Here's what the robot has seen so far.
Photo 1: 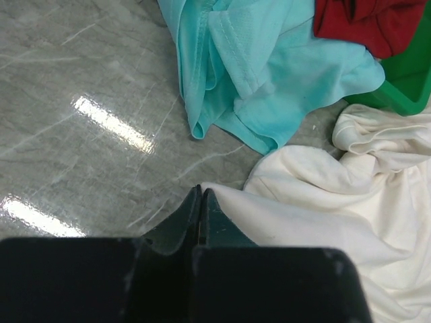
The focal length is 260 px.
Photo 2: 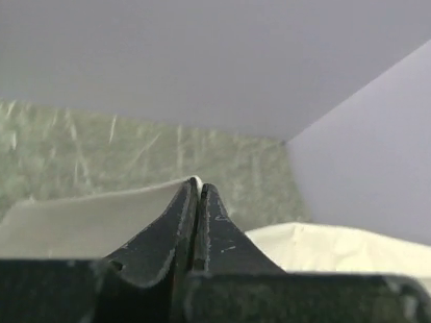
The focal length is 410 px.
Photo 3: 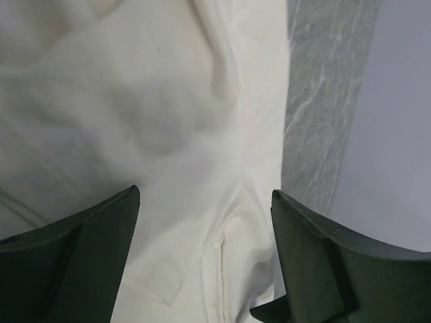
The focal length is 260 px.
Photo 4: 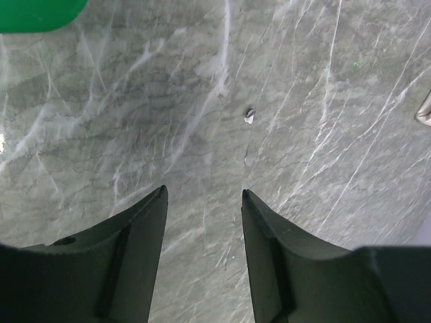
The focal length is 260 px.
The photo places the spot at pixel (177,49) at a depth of 162 millimetres.
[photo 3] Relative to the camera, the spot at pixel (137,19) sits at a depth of 135 millimetres.
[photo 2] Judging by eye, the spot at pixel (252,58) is 739 millimetres from the camera.
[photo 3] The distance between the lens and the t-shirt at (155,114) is 161 millimetres.
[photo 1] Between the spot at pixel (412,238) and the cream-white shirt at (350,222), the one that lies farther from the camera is the spot at pixel (412,238).
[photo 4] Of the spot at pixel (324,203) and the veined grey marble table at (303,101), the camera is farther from the spot at pixel (324,203).
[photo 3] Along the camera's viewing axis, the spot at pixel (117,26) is 128 millimetres out.
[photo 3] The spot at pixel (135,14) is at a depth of 134 millimetres.
